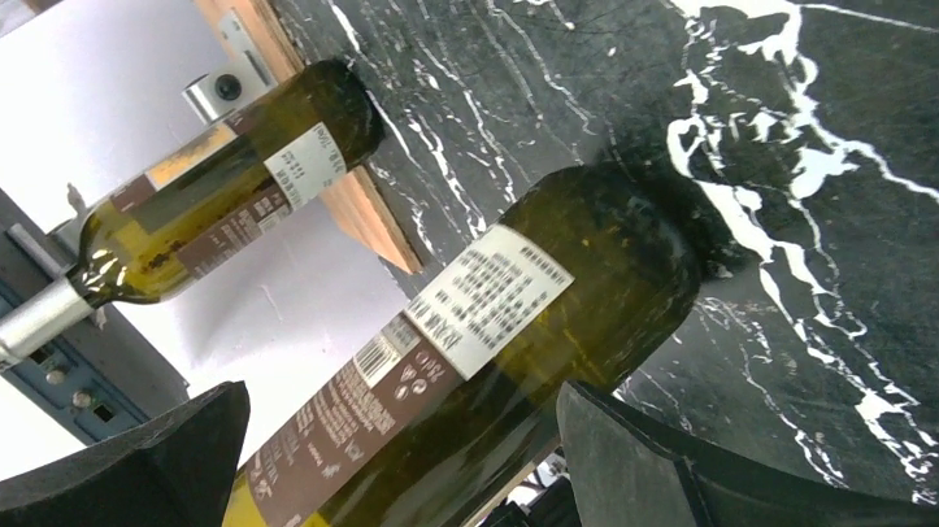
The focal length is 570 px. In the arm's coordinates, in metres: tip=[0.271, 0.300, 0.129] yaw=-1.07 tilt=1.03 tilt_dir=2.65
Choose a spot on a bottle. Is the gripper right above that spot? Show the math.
Bottle: at (560, 299)
Where the gripper would land: (715, 162)
Error right in the image ≈ 0.005 m (measured parallel to the ground, though from here the point appears left of the landing spot)
Error up in the image ≈ -0.020 m
Image right, in the arm's axes = (cos(yaw), sin(yaw)) = (cos(-1.07), sin(-1.07)) = (0.480, -0.877)
Image up, in the arm's axes = (-sin(yaw), cos(yaw)) = (0.877, 0.480)
Move = error right × image right + error up × image up = 0.005 × (0.480, -0.877) + (-0.020) × (0.877, 0.480) = (-0.015, -0.014) m
New position = tip + move = (0.271, 0.300) + (-0.015, -0.014) = (0.256, 0.286) m
Distance to move = √((-0.015)² + (-0.014)²) = 0.021 m
Lined up (within 0.02 m)? 0.021 ≥ 0.02, so no
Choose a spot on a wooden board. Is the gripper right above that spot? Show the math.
Wooden board: at (375, 221)
Where the gripper would land: (715, 162)
Error right in the image ≈ -0.167 m
Error up in the image ≈ -0.353 m
Image right, in the arm's axes = (cos(yaw), sin(yaw)) = (cos(-1.07), sin(-1.07)) = (0.480, -0.877)
Image up, in the arm's axes = (-sin(yaw), cos(yaw)) = (0.877, 0.480)
Move = error right × image right + error up × image up = -0.167 × (0.480, -0.877) + (-0.353) × (0.877, 0.480) = (-0.390, -0.023) m
New position = tip + move = (0.271, 0.300) + (-0.390, -0.023) = (-0.119, 0.277) m
Distance to move = √((-0.390)² + (-0.023)²) = 0.391 m
Lined up (within 0.02 m)? 0.391 ≥ 0.02, so no
